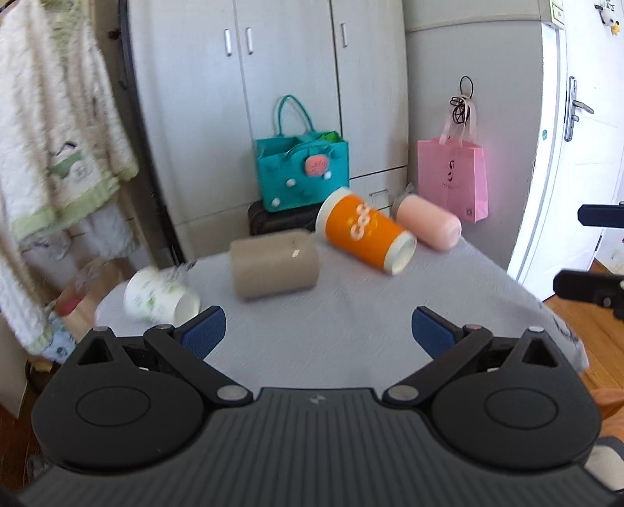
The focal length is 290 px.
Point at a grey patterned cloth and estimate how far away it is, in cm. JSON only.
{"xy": [345, 331], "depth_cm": 31.6}
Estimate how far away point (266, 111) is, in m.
0.932
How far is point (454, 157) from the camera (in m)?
0.915
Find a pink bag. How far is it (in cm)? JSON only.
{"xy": [451, 166], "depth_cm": 93.7}
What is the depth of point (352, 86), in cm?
100.8
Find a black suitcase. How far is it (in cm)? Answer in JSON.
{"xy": [263, 222], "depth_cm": 92.1}
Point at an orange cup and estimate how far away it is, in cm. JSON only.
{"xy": [347, 222], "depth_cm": 40.7}
